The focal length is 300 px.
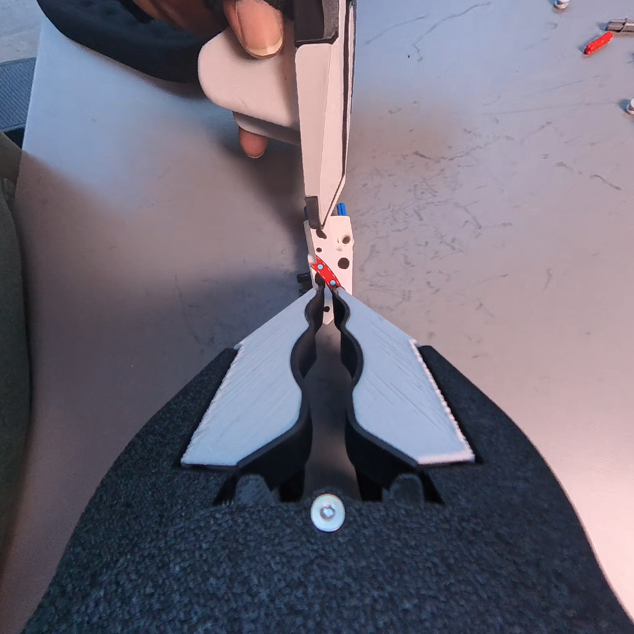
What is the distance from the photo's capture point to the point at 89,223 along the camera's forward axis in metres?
0.199

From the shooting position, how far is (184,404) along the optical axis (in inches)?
3.08

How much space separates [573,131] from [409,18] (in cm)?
12.7

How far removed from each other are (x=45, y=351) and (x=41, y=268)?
54mm

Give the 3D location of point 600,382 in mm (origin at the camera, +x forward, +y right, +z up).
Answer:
(130, 131, -30)

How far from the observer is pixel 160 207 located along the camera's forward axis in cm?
19.3

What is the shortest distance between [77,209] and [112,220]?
28mm

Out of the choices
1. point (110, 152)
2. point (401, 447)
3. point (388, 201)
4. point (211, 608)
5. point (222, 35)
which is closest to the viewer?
point (211, 608)

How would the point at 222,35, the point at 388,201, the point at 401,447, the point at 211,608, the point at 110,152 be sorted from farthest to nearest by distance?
1. the point at 110,152
2. the point at 388,201
3. the point at 222,35
4. the point at 401,447
5. the point at 211,608

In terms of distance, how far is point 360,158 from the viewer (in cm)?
17.7

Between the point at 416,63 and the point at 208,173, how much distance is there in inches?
5.79

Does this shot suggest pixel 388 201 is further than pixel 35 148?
No

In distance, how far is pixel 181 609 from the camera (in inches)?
1.65

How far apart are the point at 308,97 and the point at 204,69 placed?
4.8 centimetres

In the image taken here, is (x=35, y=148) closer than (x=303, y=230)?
No

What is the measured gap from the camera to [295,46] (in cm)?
11.6

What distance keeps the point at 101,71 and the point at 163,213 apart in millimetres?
133

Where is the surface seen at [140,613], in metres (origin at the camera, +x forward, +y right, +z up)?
(0.042, -0.024, -0.041)

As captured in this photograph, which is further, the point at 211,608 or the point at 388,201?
the point at 388,201

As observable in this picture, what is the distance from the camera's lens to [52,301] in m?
0.190

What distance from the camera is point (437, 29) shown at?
18.8 cm

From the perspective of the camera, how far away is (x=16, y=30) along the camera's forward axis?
1302 millimetres

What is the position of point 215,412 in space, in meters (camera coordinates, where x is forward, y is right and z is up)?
(0.076, -0.025, -0.024)
